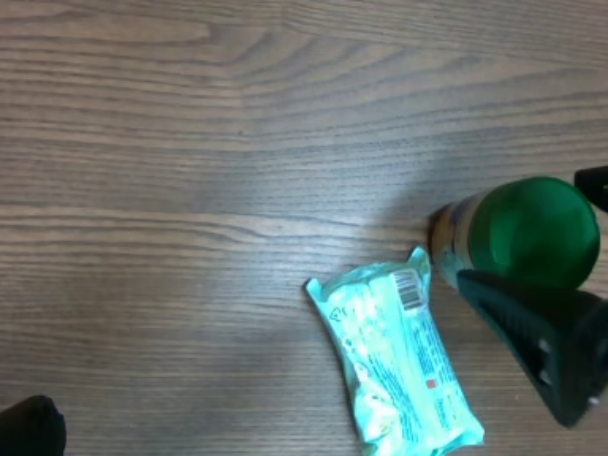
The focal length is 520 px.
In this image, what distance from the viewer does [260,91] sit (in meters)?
0.338

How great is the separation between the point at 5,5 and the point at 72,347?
0.210m

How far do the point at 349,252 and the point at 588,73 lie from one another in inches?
8.92

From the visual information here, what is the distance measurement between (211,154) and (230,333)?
0.113 meters

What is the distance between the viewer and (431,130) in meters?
0.351

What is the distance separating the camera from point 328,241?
33.4 centimetres

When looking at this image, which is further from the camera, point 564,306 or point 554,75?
point 554,75

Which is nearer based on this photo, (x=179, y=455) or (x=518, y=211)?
(x=518, y=211)

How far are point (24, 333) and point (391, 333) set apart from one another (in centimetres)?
21.6

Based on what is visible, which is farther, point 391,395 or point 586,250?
point 391,395

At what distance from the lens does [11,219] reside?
12.26 inches

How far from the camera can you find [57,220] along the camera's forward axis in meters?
0.315

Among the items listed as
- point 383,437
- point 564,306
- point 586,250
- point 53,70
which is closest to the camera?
point 564,306

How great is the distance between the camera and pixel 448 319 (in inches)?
13.37

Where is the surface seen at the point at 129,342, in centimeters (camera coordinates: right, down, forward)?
(-10.5, 6.9, 31.3)

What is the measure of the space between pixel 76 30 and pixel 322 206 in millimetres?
186

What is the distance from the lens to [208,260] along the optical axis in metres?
0.323

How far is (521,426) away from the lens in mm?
339

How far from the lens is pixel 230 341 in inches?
12.61

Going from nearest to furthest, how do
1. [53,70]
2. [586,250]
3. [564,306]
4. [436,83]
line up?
[564,306] < [586,250] < [53,70] < [436,83]

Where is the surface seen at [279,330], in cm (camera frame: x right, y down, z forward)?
(-1.5, 6.5, 32.5)

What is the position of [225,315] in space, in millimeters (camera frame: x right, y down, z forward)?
(-48, 55, 321)

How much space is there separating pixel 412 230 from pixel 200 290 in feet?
0.469
